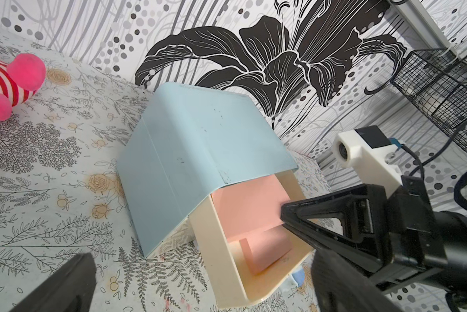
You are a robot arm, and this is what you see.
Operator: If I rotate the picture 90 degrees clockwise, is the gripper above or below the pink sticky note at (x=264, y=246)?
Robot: above
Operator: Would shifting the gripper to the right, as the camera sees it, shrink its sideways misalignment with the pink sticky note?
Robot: yes
